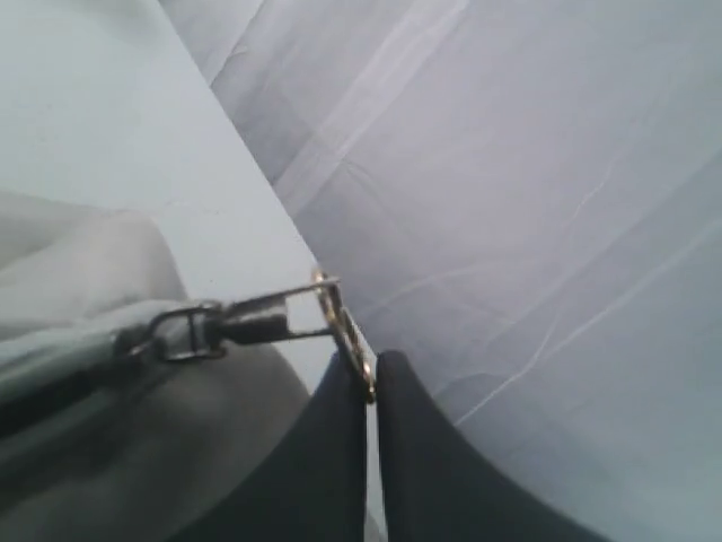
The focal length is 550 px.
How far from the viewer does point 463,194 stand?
23.85 inches

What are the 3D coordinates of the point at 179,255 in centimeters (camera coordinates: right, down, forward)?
(-15.0, 0.7, 46.5)

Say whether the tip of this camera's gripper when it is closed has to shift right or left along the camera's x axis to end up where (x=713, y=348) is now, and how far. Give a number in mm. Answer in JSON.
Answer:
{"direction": "right", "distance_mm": 292}

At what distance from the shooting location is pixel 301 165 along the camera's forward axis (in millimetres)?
735

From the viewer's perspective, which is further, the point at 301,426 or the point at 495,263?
the point at 495,263

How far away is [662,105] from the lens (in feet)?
1.629

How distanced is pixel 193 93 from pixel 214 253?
0.865 feet

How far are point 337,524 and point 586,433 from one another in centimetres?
53.0

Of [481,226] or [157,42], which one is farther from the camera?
[157,42]

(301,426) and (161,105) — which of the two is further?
(161,105)

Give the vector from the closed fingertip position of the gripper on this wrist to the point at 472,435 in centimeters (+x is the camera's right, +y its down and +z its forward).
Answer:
(11.6, 16.4, 46.8)

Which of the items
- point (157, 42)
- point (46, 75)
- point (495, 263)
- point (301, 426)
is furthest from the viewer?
point (157, 42)

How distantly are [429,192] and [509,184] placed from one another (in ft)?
0.302

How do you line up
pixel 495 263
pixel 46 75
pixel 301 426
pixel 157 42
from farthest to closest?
pixel 157 42 > pixel 495 263 > pixel 46 75 > pixel 301 426

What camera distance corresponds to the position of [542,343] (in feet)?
1.810

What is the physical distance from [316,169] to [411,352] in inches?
10.40

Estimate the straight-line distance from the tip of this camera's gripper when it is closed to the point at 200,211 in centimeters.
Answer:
43.9

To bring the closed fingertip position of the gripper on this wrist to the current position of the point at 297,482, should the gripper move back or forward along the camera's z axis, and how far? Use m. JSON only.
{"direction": "back", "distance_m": 0.048}

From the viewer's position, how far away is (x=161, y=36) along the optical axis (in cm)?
70.7

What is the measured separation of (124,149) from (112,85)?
96 mm

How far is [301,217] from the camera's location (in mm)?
731

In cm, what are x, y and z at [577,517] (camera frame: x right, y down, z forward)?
(20.4, 25.4, 52.8)

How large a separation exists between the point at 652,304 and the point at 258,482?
0.503 m

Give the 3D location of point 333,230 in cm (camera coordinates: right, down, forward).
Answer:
(-3.4, -2.1, 70.1)

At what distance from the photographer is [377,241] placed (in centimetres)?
66.4

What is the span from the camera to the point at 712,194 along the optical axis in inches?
18.57

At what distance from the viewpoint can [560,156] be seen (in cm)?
54.9
